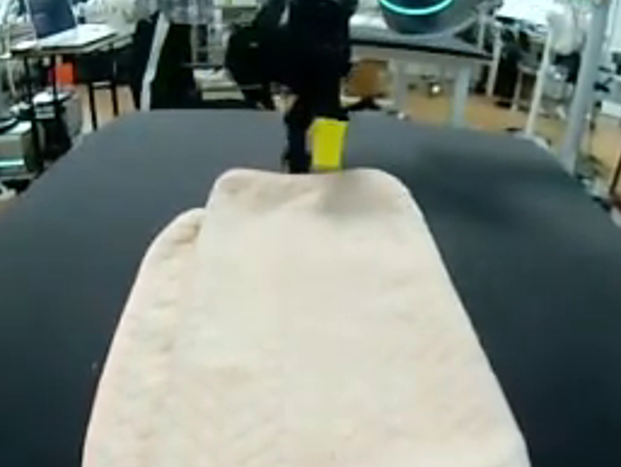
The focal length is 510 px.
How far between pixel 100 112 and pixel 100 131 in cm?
269.6

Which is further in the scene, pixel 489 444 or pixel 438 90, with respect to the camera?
pixel 438 90

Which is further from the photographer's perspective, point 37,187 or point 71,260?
point 37,187

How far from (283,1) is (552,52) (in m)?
2.704

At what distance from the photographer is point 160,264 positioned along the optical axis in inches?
14.68

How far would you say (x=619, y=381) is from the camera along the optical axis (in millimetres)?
296

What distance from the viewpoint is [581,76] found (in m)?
2.116

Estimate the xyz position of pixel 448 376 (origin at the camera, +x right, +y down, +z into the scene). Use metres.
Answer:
(0.066, 0.067, 0.231)

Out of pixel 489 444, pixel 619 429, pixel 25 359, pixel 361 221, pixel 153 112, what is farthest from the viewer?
pixel 153 112

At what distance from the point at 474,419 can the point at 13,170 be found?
2400mm

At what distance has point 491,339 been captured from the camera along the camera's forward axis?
329mm

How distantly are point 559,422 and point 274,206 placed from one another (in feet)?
0.825

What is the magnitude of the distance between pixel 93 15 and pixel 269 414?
4.232 meters

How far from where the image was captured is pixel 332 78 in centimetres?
45.3

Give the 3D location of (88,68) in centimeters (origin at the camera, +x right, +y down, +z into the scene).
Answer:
(-160.0, -124.6, 336.8)

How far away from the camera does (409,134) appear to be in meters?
0.714

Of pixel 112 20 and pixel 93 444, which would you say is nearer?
pixel 93 444

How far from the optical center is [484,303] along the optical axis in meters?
0.365

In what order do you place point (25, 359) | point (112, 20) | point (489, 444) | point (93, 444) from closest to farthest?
point (489, 444)
point (93, 444)
point (25, 359)
point (112, 20)

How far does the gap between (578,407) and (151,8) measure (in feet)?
7.301

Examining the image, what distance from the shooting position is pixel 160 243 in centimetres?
40.1

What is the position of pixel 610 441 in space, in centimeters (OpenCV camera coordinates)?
(18.0, 11.7, 24.9)

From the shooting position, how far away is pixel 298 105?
19.36 inches
